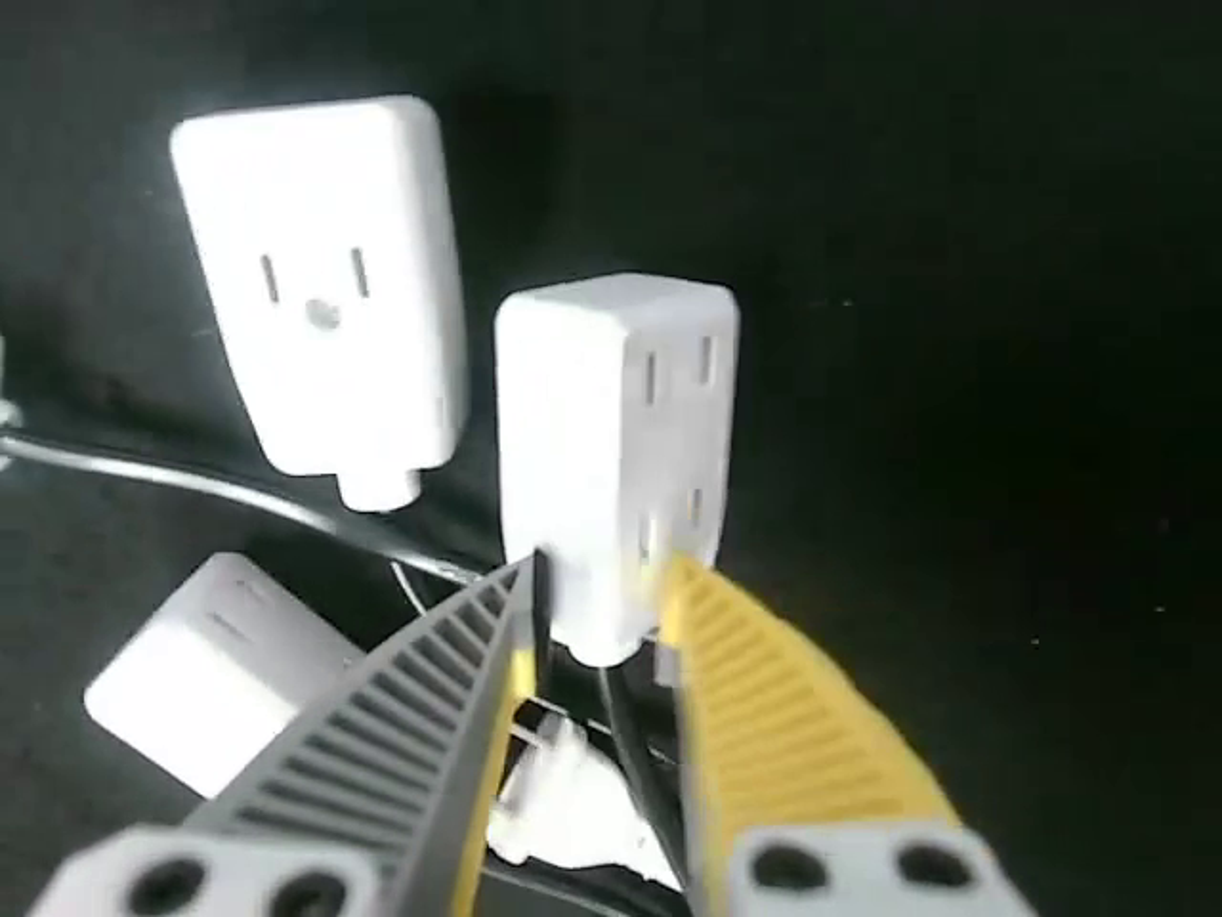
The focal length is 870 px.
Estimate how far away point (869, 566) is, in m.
0.133
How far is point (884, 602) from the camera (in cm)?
13.5
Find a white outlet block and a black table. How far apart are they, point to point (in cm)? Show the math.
White outlet block: pixel (615, 430), depth ≈ 10.0 cm
Black table: pixel (993, 287), depth ≈ 11.8 cm
Offset in the image plane ≈ 5.5 cm
Depth offset = 11.8 − 10.0 = 1.8 cm
Straight-line distance = √(offset in the image plane² + depth offset²) = √(5.5² + 1.8²) = 5.8 cm
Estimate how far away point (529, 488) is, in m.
0.111
